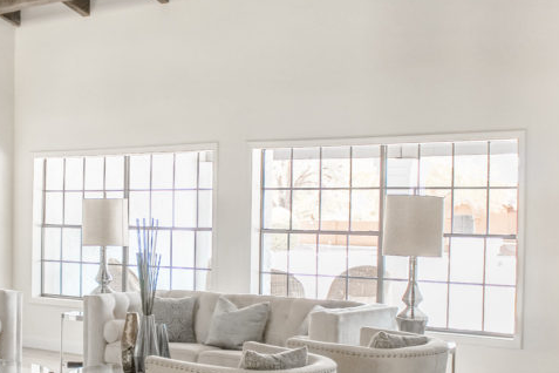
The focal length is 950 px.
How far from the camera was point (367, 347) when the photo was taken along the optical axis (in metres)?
4.80

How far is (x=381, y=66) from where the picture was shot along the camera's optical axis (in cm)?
795

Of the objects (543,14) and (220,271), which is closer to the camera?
(543,14)

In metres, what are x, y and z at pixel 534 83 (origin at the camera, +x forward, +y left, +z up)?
(7.33, -1.86, 0.75)

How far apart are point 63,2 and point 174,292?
12.0 ft

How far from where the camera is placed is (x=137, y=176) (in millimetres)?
9523

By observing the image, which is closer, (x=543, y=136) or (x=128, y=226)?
(x=543, y=136)

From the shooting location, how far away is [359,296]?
318 inches

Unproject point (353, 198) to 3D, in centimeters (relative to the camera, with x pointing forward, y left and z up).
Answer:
(818, -62, -11)

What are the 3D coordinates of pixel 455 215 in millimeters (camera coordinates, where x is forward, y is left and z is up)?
(7737, -1377, -233)

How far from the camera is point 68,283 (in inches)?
390

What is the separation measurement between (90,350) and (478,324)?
9.93ft

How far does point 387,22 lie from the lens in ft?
26.0

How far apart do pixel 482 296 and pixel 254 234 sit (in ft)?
6.85

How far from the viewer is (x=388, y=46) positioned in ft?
26.0

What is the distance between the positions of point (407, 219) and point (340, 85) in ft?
6.53

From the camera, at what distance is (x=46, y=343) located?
32.1ft

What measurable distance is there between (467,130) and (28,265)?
5057 mm

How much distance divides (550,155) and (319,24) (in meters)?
2.24

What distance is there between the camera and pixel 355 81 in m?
8.06

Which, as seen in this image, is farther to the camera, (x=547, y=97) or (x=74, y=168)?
(x=74, y=168)
